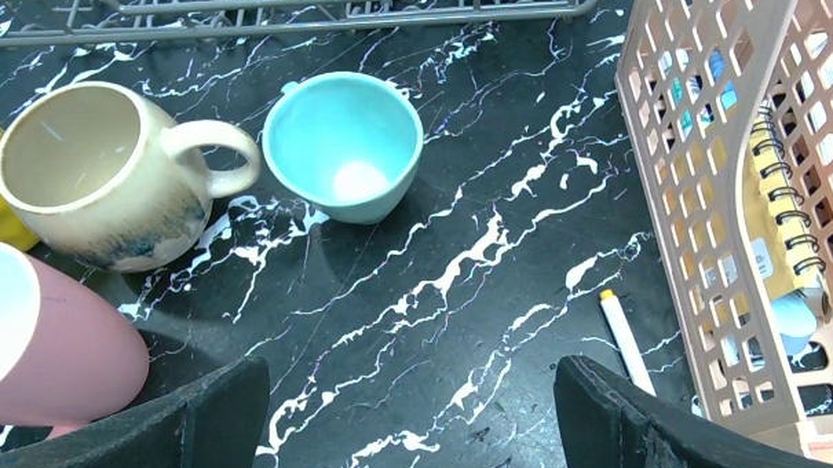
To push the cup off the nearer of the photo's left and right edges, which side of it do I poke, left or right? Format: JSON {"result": "right"}
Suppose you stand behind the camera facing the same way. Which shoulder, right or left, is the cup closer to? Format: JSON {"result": "left"}
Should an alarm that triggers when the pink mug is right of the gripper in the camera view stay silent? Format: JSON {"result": "yes"}
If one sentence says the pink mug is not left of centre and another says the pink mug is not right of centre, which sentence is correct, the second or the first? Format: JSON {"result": "the second"}
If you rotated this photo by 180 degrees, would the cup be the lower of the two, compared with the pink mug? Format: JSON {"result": "yes"}
